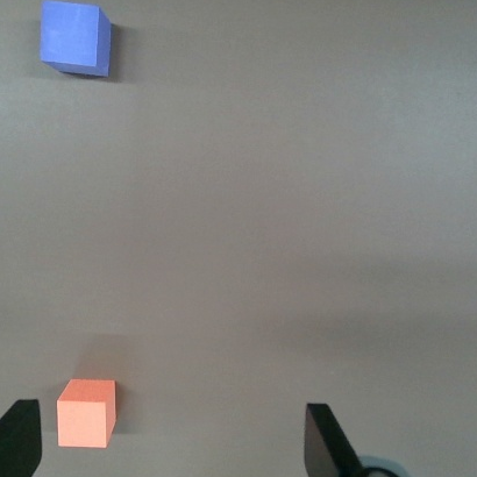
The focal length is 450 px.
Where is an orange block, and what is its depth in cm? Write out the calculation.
Position in the image: (85, 405)
Edges: (86, 379), (86, 446)
Size in the image = 446 - 379 = 67 px
Physical size ≈ 8.2 cm
Depth = focal length * physical size / size in the image = 450 * 8.2 / 67 = 55.1 cm
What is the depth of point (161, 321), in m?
0.591
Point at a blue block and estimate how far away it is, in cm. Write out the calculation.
Position in the image: (76, 29)
Edges: (41, 35), (109, 41)
Size in the image = sqrt((109 - 41)^2 + (41 - 35)^2) = 68 px
Physical size ≈ 7.2 cm
Depth = focal length * physical size / size in the image = 450 * 7.2 / 68 = 47.6 cm
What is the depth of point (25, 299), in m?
0.584
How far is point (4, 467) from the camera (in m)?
0.122
